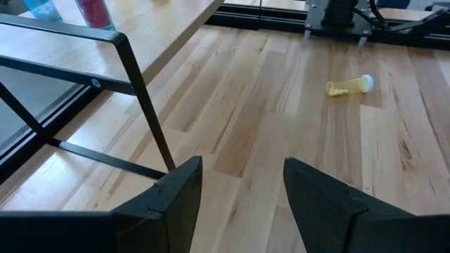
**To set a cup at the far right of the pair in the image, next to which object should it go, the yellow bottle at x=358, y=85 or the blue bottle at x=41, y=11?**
The yellow bottle.

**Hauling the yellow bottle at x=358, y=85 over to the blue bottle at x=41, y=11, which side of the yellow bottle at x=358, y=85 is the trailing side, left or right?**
Right.

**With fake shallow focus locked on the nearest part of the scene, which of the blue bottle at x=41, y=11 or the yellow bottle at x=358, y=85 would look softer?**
The yellow bottle.

